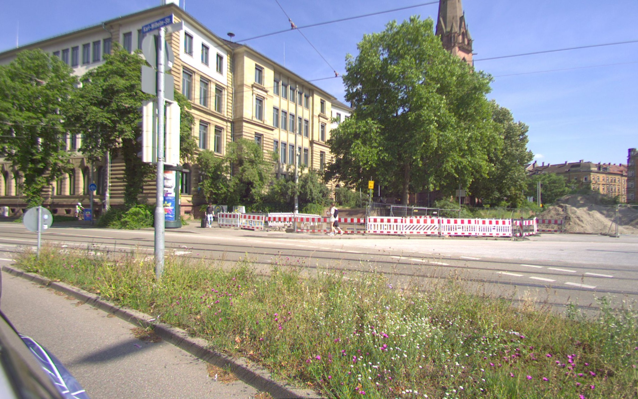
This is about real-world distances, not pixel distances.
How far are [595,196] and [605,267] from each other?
34006 millimetres

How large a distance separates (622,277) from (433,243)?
8.84 metres

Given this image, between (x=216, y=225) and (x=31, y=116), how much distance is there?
57.0 feet

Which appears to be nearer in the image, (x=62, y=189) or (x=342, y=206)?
(x=62, y=189)

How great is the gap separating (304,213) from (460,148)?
17439 mm

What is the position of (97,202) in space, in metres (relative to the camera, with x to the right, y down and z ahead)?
(-22.19, 0.46, 33.92)

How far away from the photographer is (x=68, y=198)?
35.8 m

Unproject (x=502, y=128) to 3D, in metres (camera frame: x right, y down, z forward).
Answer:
(21.04, -7.51, 36.93)

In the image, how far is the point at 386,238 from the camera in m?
18.3

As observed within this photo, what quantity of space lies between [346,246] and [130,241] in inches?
373

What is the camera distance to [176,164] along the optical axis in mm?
6085

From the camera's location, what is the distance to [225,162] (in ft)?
101

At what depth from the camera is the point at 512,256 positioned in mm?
10677

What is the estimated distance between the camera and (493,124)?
110ft

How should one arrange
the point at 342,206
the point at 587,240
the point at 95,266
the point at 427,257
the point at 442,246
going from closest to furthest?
1. the point at 95,266
2. the point at 427,257
3. the point at 442,246
4. the point at 587,240
5. the point at 342,206

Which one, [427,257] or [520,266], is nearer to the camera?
[520,266]

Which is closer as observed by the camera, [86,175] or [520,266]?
[520,266]

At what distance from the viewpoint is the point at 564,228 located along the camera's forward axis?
23.9m

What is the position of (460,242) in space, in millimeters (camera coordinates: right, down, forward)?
(7323, 2158, 16565)

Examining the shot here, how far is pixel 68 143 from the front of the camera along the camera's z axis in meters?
36.0

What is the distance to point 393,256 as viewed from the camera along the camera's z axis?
10.3 meters

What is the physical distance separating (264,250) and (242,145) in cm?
2042

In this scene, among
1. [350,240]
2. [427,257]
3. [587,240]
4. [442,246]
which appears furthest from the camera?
[587,240]
